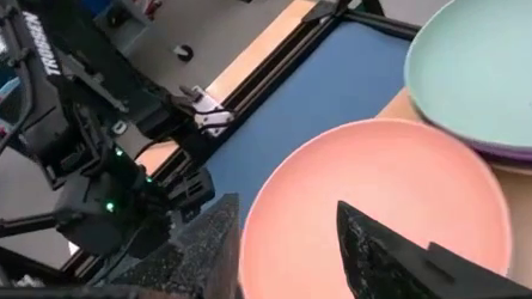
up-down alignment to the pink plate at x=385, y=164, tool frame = down: 82 mm
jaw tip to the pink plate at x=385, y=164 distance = 256 mm
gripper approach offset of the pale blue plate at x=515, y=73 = 226 mm
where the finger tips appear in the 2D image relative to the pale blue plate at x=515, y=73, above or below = below
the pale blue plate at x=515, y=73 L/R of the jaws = right
